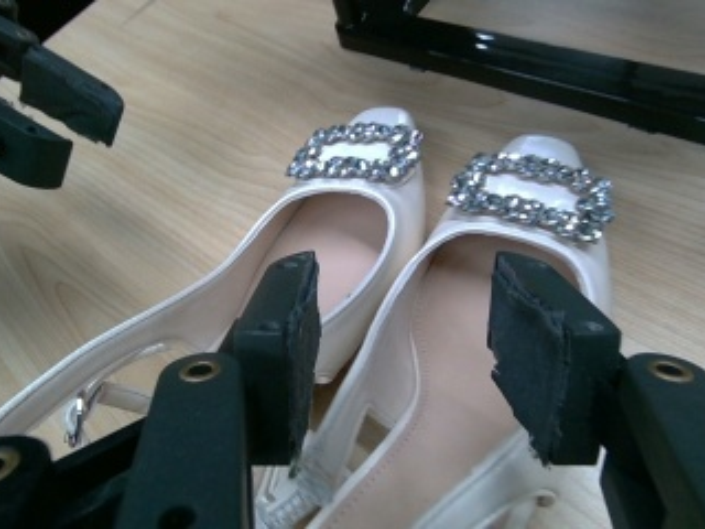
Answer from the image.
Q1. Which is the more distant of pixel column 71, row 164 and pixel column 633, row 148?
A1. pixel column 71, row 164

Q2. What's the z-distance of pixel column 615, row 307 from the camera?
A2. 7.3 inches

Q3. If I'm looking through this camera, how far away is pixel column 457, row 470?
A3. 6.8 inches

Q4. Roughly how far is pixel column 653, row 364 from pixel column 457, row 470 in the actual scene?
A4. 4.8 inches

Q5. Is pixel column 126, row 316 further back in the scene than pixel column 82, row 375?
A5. yes

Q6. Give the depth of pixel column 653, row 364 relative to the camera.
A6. 2.7 inches

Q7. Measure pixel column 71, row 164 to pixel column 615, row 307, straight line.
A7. 13.7 inches

